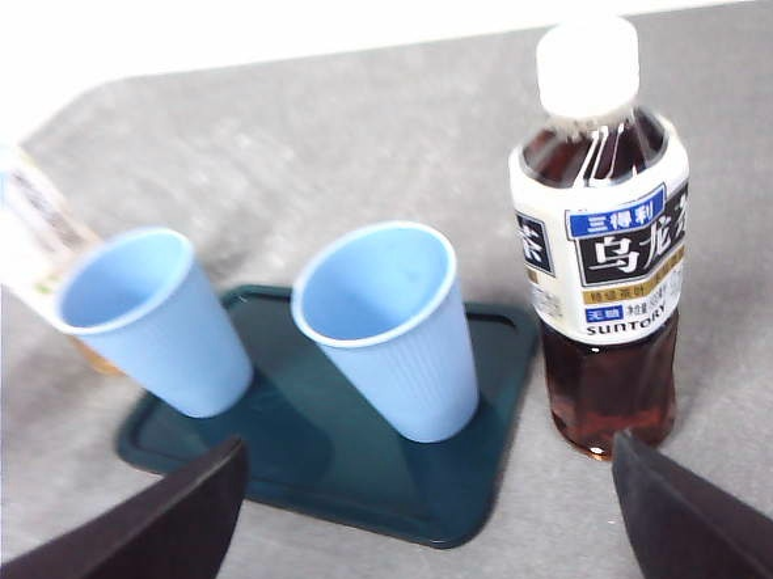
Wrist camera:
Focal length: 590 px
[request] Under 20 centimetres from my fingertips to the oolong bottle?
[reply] Yes
